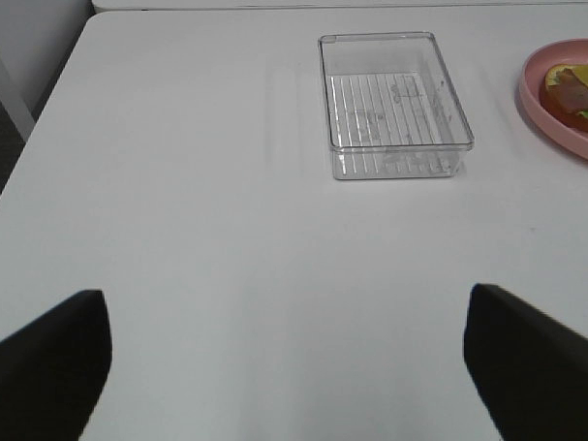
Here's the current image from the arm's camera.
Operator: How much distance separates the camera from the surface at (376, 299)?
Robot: 39.5 cm
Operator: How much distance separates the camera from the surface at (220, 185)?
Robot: 47.0 cm
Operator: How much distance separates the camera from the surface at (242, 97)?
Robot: 55.4 cm
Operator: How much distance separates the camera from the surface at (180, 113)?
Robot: 53.6 cm
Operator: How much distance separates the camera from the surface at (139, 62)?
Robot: 59.5 cm
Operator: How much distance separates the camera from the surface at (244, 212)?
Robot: 44.9 cm
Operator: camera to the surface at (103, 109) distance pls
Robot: 54.0 cm
